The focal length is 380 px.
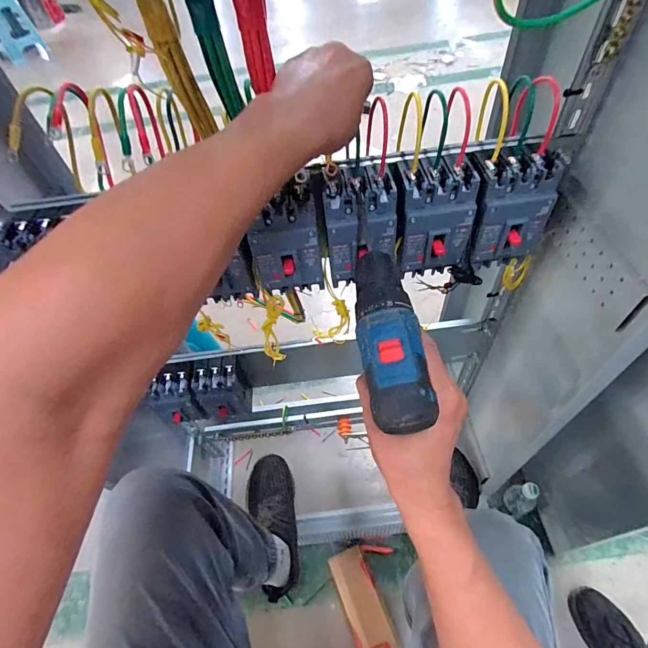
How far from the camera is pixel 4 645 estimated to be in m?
0.124

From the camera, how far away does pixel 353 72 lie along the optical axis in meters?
0.313

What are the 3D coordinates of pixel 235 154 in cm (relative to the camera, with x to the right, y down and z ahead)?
(-5.3, -10.2, 23.0)

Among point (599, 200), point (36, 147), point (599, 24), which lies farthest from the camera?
point (36, 147)

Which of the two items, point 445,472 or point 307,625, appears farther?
point 307,625

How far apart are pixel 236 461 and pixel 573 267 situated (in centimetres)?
104.2

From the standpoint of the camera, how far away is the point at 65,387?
15.7 centimetres

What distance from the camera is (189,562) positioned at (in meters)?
0.426

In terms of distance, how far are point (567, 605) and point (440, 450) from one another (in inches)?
37.56

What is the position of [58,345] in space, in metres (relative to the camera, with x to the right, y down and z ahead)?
(-0.108, 0.009, 0.156)

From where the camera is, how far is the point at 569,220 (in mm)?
464

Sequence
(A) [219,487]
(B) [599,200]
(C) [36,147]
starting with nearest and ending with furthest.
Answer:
(B) [599,200] → (C) [36,147] → (A) [219,487]

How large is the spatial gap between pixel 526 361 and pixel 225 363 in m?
0.509

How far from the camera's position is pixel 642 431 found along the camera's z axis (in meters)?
0.524

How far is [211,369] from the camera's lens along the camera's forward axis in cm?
67.0

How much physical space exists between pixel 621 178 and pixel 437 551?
0.400 meters

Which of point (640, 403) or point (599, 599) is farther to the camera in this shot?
point (599, 599)

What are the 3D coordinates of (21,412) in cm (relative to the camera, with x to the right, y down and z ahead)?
(-11.6, 3.4, 14.7)

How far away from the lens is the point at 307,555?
989 millimetres

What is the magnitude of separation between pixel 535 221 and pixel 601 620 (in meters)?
0.934

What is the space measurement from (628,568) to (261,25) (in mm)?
1302

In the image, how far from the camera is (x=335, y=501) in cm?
114.8

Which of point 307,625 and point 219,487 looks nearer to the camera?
point 307,625
